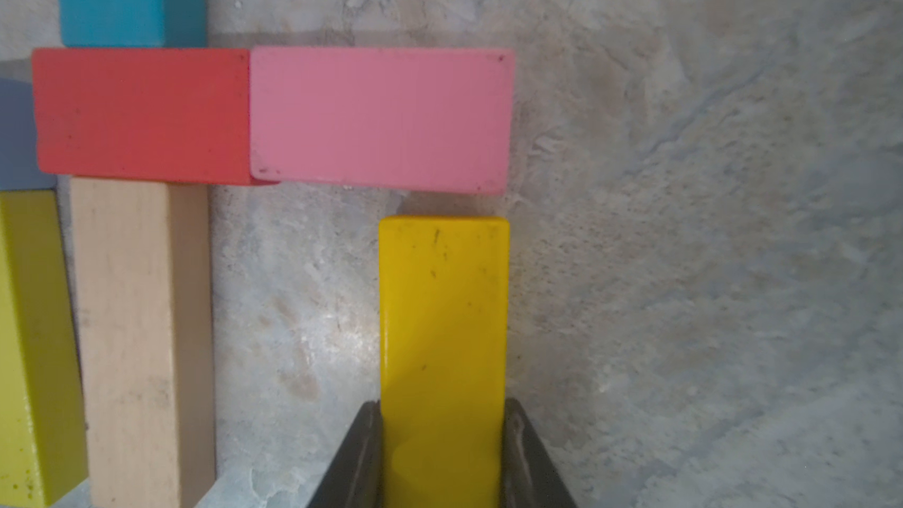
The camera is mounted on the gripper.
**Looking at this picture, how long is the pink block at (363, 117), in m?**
0.060

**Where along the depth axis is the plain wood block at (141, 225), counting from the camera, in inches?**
3.6

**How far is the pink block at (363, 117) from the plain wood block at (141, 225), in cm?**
6.6

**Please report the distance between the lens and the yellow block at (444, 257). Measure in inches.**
3.1

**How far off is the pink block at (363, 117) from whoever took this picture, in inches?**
3.2

